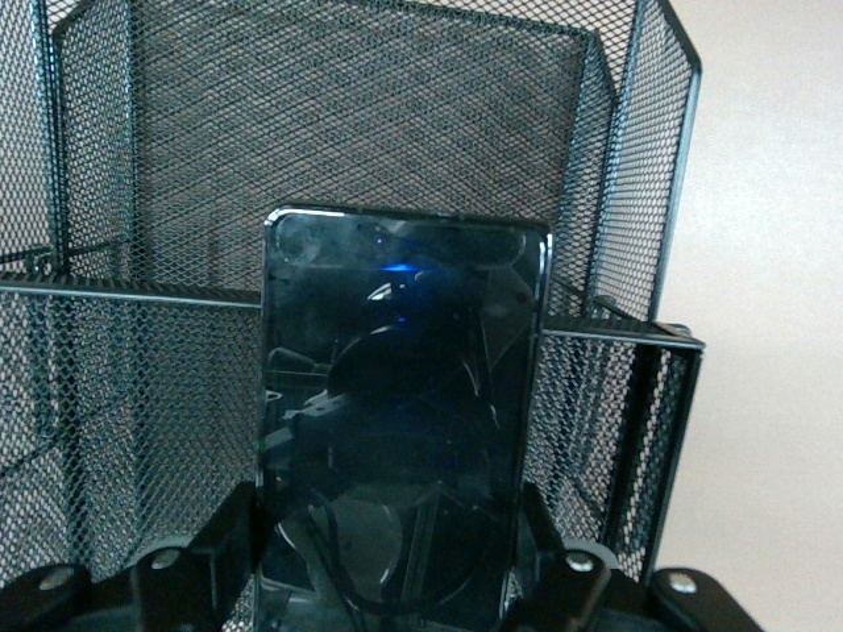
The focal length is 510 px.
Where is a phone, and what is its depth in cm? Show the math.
Position in the image: (402, 316)
Edge pixels: (263, 416), (526, 426)
Apparent size = √((526 - 263)² + (426 - 416)²) = 263 px
Physical size ≈ 7.1 cm
Depth = focal length · physical size / apparent size = 510 · 7.1 / 263 = 13.8 cm
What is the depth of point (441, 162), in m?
0.28
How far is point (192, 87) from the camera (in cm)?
26.4
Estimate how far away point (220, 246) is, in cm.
28.3
